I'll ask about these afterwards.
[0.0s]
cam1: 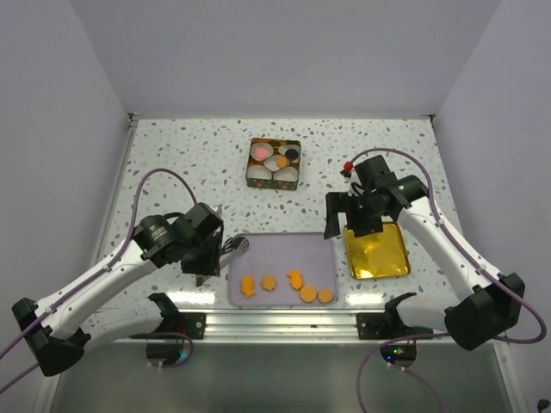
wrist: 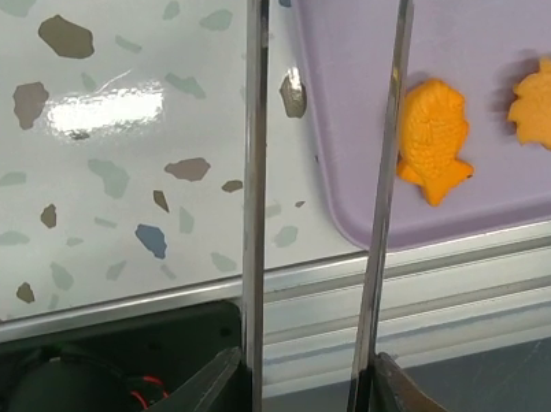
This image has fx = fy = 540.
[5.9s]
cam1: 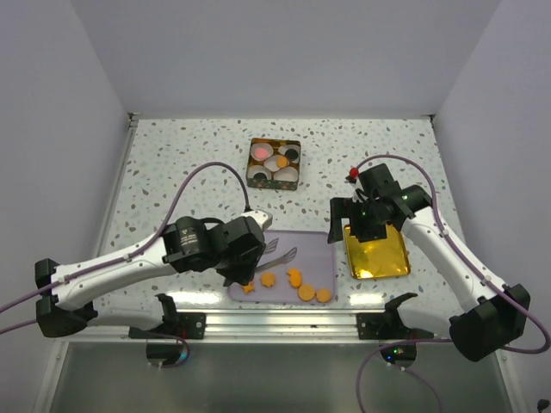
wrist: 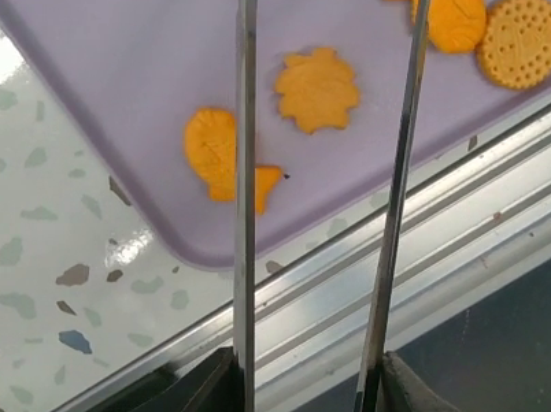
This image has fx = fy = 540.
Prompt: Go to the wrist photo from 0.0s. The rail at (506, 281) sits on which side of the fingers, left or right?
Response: The rail at (506, 281)? right.

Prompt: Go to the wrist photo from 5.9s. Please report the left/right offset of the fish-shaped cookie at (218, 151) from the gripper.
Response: 5.2 cm left or so.

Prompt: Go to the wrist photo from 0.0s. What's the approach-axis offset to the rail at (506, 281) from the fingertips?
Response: 13.0 cm along the approach axis.

